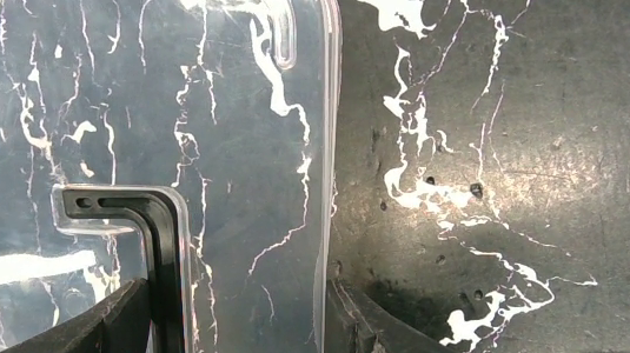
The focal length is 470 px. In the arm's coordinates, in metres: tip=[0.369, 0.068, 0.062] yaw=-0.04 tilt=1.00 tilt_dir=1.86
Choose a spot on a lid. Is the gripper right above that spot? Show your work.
Lid: at (170, 72)
Spot straight below the gripper: (292, 280)
Error right in the picture ≈ -0.060 m
Error up in the picture ≈ 0.096 m
Picture right, in the arm's axes = (cos(yaw), sin(yaw)) = (cos(-0.04), sin(-0.04)) = (0.999, -0.040)
Picture up, in the arm's axes = (-sin(yaw), cos(yaw)) = (0.040, 0.999)
Move = error right · picture right + error up · picture up = -0.060 · (0.999, -0.040) + 0.096 · (0.040, 0.999) = (-0.056, 0.098) m
Target = tip + move = (0.369, 0.068) + (-0.056, 0.098) = (0.313, 0.166) m
Length of the move = √((-0.056)² + 0.098²) = 0.113 m
Lined up (within 0.02 m)? 0.113 ≥ 0.02, so no
